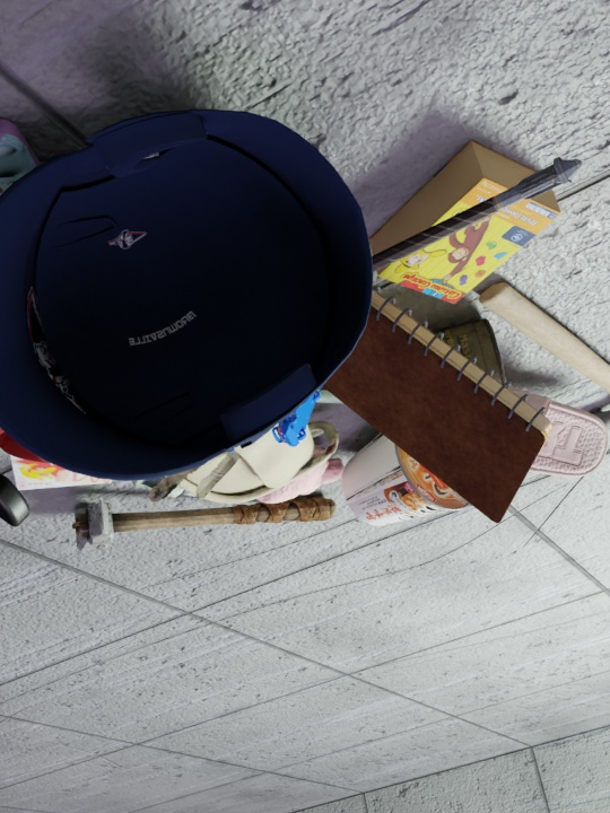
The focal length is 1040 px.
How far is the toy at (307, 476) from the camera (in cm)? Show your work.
Edge pixels: (265, 504), (340, 459)
Actual span across the view ≈ 9.9 cm
Span in pixels = √((340 − 265)² + (504 − 459)²) = 87 px
Distance = focal length × actual span ÷ span in pixels = 1040 × 9.9 ÷ 87 = 118.3 cm
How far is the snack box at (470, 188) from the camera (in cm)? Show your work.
Edge pixels: (398, 284), (528, 166)
Actual span across the view ≈ 14.4 cm
Span in pixels = √((528 − 398)² + (284 − 166)²) = 176 px
Distance = focal length × actual span ÷ span in pixels = 1040 × 14.4 ÷ 176 = 85.1 cm
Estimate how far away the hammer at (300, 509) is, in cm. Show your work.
Edge pixels: (74, 527), (331, 499)
Actual span across the view ≈ 30.3 cm
Span in pixels = √((331 − 74)² + (527 − 499)²) = 259 px
Distance = focal length × actual span ÷ span in pixels = 1040 × 30.3 ÷ 259 = 121.7 cm
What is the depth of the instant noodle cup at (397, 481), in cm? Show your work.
Edge pixels: (372, 440), (458, 509)
Actual span across the view ≈ 12.1 cm
Span in pixels = √((458 − 372)² + (509 − 440)²) = 110 px
Distance = focal length × actual span ÷ span in pixels = 1040 × 12.1 ÷ 110 = 114.4 cm
